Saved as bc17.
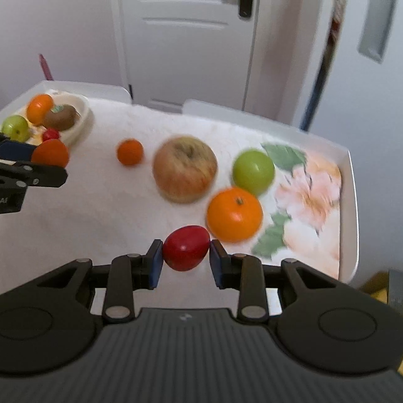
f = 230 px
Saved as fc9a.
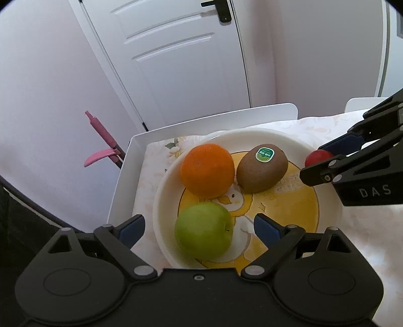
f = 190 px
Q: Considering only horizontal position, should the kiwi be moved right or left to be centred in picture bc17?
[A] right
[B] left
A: A
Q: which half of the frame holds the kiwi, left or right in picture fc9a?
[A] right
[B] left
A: A
